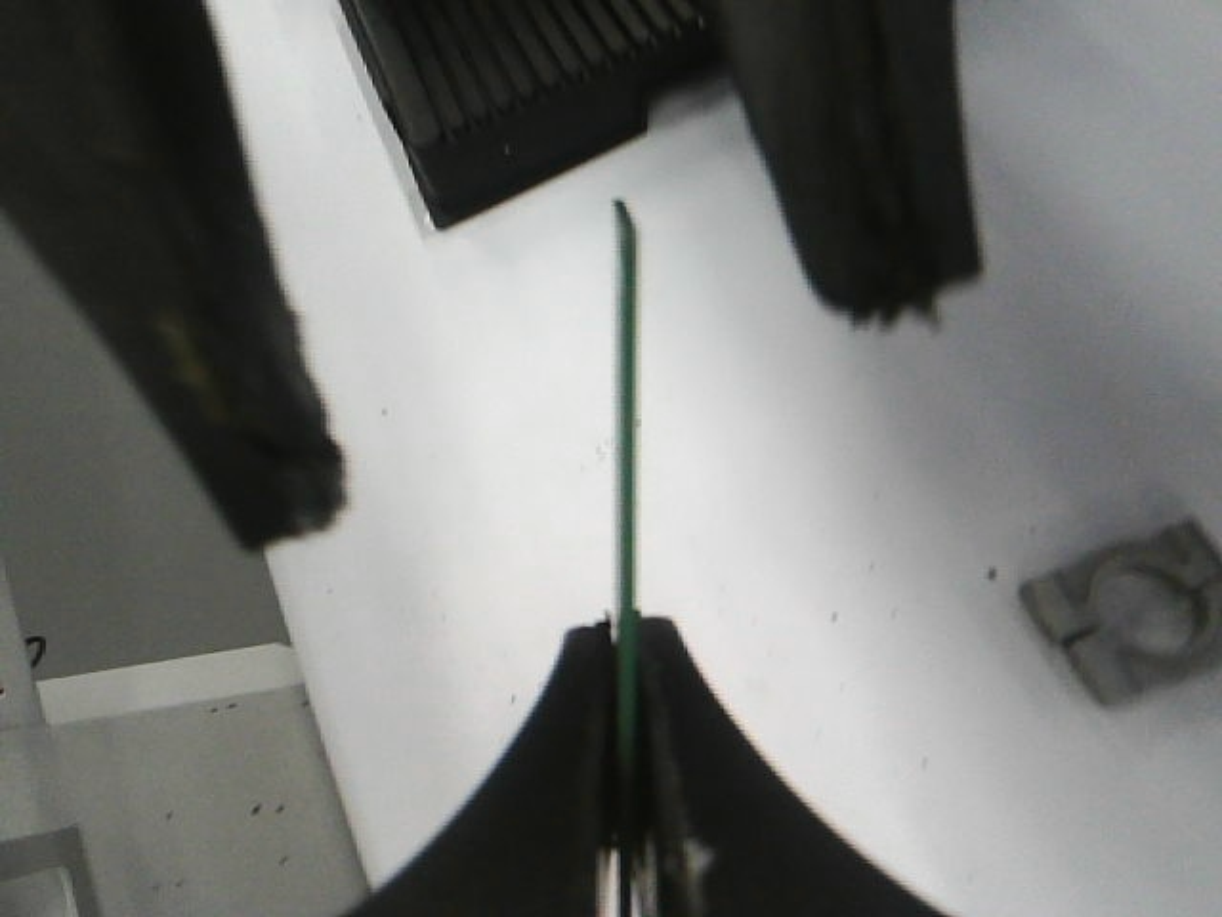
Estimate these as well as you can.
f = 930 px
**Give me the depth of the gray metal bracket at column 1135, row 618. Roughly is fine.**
About 25 cm.

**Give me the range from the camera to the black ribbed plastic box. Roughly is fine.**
About 34 cm.

